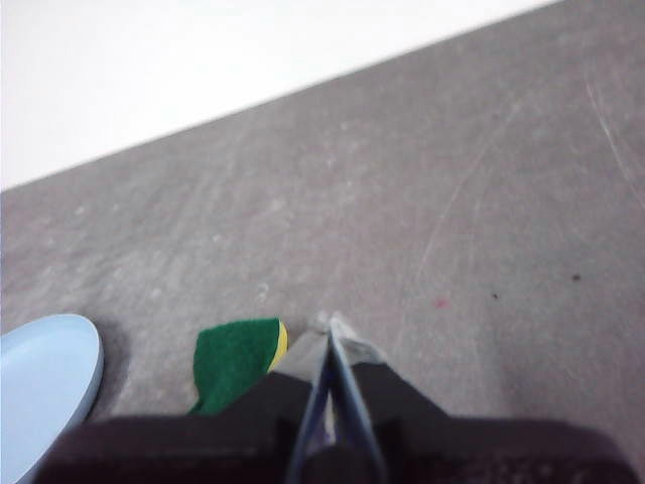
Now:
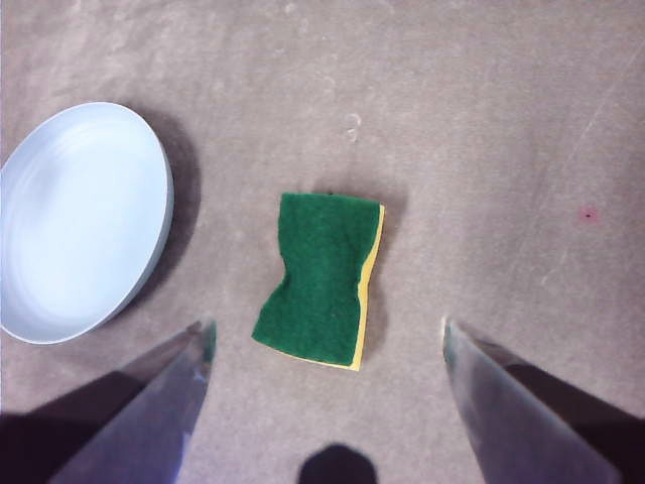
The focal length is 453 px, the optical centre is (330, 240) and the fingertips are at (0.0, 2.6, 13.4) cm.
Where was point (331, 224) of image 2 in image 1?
[238, 340]
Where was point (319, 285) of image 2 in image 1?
[228, 389]
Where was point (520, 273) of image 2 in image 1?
[402, 352]
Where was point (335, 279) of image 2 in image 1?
[241, 381]
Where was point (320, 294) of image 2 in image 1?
[228, 396]
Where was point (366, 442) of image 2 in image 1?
out of view
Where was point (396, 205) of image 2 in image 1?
[298, 333]
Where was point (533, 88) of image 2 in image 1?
[386, 243]
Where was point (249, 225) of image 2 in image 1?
[170, 383]
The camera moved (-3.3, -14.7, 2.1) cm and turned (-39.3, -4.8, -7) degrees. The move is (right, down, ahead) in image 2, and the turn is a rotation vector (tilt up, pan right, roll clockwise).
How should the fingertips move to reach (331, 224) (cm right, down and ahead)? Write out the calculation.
Same point in image 1: (238, 340)
Lens distortion: small
Without the rotation = (238, 340) rotated by (39.3, 4.8, 7) degrees = (280, 1)
Parallax in y = 1 - 224 = -223 px
Pixels from centre = 1 - 240 = -239 px
Depth = (focal length · move down - pixels from centre · move ahead) / parallax = (453 · (-14.7) - (-239) · 2.1) / (-223) = (-6659.1 - (-501.9)) / (-223) = -6157.2 / (-223) = 27.6 cm
Right of the camera = (x - centre x) · depth / focal length = (331 - 330) · 27.6 / 453 = 0.1 cm
Down from the camera = (y - centre y) · depth / focal length = (224 - 240) · 27.6 / 453 = -1.0 cm
Offset = (right, down, depth) - fingertips = (0.1, -1.0, 27.6) - (0.0, 2.6, 13.4) = (0.1, -3.6, 14.2) cm
Would the fingertips close on that exact spot? no
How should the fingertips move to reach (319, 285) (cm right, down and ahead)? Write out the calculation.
Same point in image 1: (228, 389)
Lens distortion: small
Without the rotation = (228, 389) rotated by (39.3, 4.8, 7) degrees = (269, 54)
Parallax in y = 54 - 285 = -231 px
Pixels from centre = 54 - 240 = -186 px
Depth = (focal length · move down - pixels from centre · move ahead) / parallax = (453 · (-14.7) - (-186) · 2.1) / (-231) = (-6659.1 - (-390.6)) / (-231) = -6268.5 / (-231) = 27.1 cm
Right of the camera = (x - centre x) · depth / focal length = (319 - 330) · 27.1 / 453 = -0.7 cm
Down from the camera = (y - centre y) · depth / focal length = (285 - 240) · 27.1 / 453 = 2.7 cm
Offset = (right, down, depth) - fingertips = (-0.7, 2.7, 27.1) - (0.0, 2.6, 13.4) = (-0.7, 0.1, 13.7) cm
Would the fingertips close on that exact spot? no
